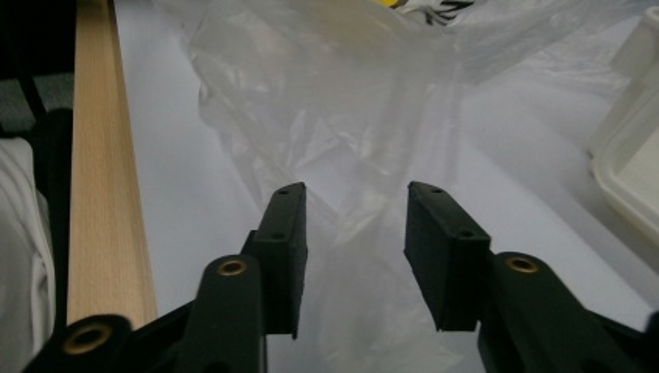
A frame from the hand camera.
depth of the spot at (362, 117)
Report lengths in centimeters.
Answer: Around 21.7 cm.
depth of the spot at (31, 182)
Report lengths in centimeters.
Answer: Around 24.2 cm.
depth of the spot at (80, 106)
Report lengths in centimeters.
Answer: Around 23.6 cm.
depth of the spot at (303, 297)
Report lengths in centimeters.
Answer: Around 13.7 cm.
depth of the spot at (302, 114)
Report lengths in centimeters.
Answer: Around 21.5 cm.
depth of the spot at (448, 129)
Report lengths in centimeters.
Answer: Around 21.1 cm.
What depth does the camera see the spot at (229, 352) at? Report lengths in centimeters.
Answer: Around 4.8 cm.
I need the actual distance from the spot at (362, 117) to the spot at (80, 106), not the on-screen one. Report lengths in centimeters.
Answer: Around 19.9 cm.
